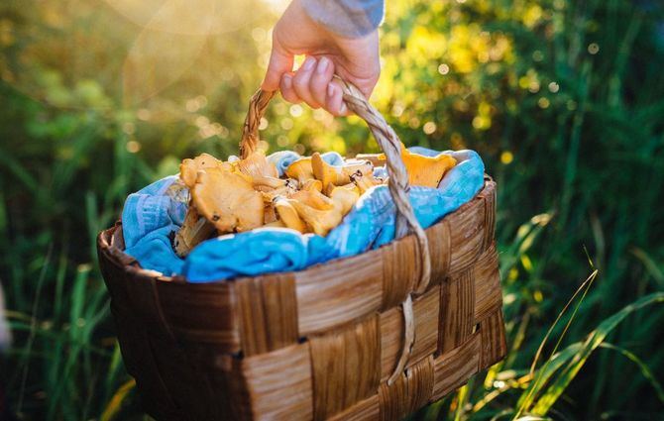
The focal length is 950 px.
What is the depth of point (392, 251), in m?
0.77
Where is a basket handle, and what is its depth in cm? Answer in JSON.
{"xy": [394, 183], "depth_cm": 78.0}
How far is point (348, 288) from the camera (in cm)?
74.7
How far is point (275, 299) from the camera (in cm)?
72.2
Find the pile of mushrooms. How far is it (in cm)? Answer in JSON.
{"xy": [282, 196], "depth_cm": 83.7}
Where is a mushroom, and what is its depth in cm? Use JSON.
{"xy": [426, 167], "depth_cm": 90.3}
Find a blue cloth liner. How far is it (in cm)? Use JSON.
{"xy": [282, 242], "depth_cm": 74.5}
